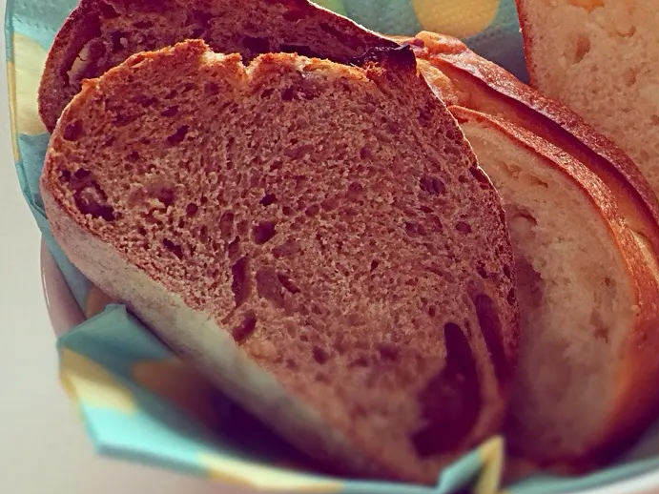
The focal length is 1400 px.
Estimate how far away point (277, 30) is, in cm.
32.6
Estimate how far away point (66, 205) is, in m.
0.301
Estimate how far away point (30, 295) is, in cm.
36.0
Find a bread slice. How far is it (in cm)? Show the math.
Position in the image: (300, 246)
Edges: (87, 82), (503, 402)
Apparent size = √((503 - 87)² + (402 - 82)²) = 525 px
True size ≈ 11.7 cm
Depth = focal length × true size / apparent size = 1400 × 11.7 / 525 = 31.2 cm
